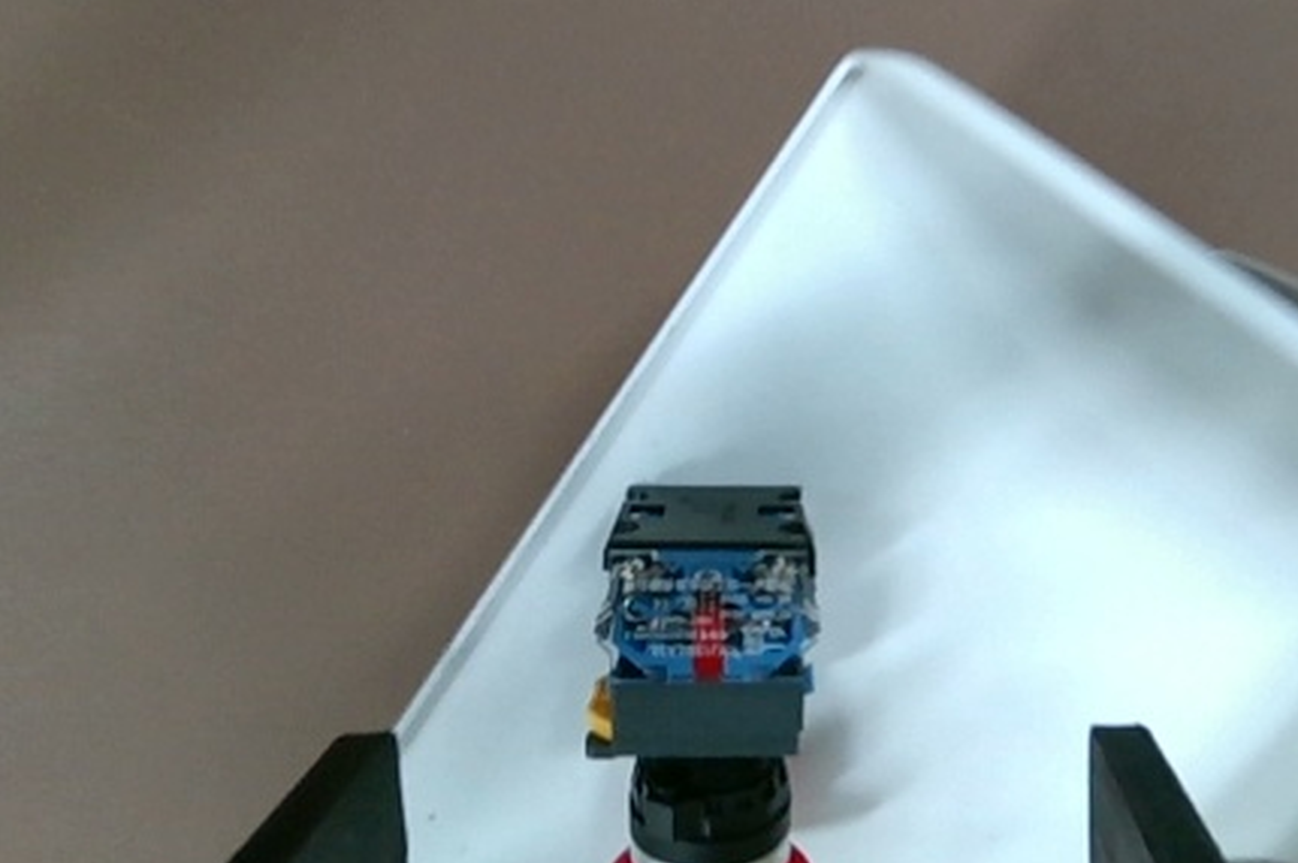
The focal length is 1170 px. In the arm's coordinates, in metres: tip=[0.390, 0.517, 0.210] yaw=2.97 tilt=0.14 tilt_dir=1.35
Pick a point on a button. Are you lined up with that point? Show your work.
Button: pixel (710, 698)
Going straight down, the gripper lands at: (755, 646)
Error right in the picture ≈ -0.008 m
Error up in the picture ≈ -0.010 m
Picture right, in the arm's axes = (cos(yaw), sin(yaw)) = (cos(2.97), sin(2.97)) = (-0.985, 0.171)
Picture up, in the arm's axes = (-sin(yaw), cos(yaw)) = (-0.171, -0.985)
Move = error right · picture right + error up · picture up = -0.008 · (-0.985, 0.171) + (-0.010) · (-0.171, -0.985) = (0.010, 0.008) m
Goal = tip + move = (0.390, 0.517) + (0.010, 0.008) = (0.400, 0.525) m
Length of the move = √(0.010² + 0.008²) = 0.013 m
Lined up (within 0.02 m)? 0.013 < 0.02, so yes
